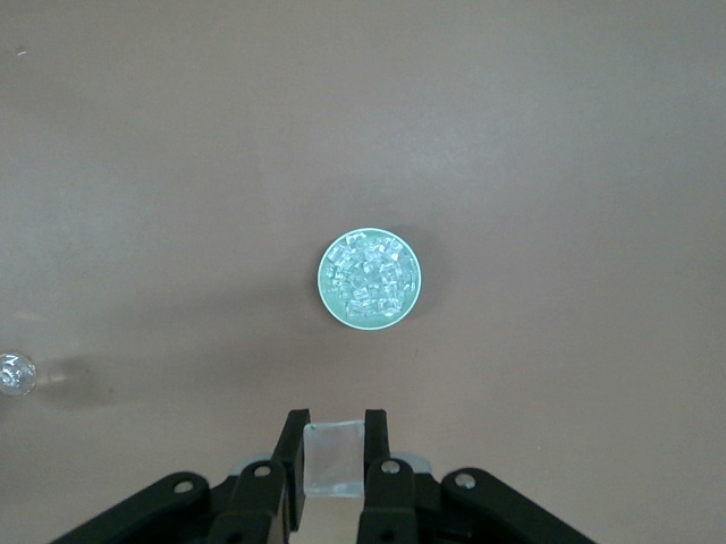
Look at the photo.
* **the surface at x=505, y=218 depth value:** 0.605 meters
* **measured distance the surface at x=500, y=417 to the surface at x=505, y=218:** 0.295 meters
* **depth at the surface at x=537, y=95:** 0.579 meters
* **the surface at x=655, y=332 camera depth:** 0.626 meters
